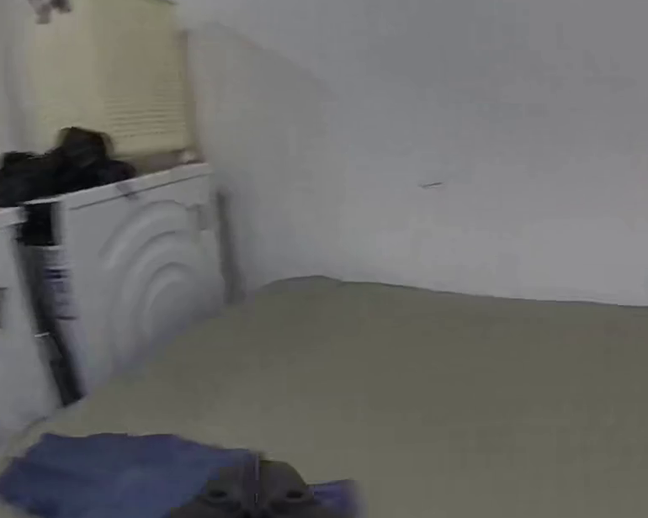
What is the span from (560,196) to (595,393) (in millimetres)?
561

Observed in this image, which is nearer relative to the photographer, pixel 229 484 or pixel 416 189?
pixel 229 484

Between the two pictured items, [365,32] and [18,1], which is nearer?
[365,32]

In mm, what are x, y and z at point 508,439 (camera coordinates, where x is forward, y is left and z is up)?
(591, -255, -240)

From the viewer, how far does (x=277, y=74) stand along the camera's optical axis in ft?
4.135

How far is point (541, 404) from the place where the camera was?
26.11 inches

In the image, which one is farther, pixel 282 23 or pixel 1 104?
pixel 1 104

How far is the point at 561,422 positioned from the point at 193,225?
0.957 m

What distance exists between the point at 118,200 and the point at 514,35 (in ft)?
3.243

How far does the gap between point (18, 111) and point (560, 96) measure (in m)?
1.734

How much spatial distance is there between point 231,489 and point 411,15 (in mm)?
1224

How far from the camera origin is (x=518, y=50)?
1.027 m

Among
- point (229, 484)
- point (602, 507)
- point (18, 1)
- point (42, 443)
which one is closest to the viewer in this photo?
point (229, 484)

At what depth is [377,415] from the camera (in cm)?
67.2

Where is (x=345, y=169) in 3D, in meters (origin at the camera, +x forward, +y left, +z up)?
(1.267, -0.060, 0.240)

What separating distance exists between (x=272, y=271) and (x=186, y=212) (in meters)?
0.361

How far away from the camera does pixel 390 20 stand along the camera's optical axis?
1.117m

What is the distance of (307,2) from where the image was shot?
46.24 inches

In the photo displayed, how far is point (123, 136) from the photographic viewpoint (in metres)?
1.062

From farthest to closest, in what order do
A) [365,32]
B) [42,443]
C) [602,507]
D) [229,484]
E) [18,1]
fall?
[18,1]
[365,32]
[42,443]
[602,507]
[229,484]

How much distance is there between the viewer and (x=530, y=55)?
1.020 meters

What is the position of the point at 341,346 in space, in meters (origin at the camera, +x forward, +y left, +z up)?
(0.909, -0.035, -0.167)

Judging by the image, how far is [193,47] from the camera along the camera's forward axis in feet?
4.341
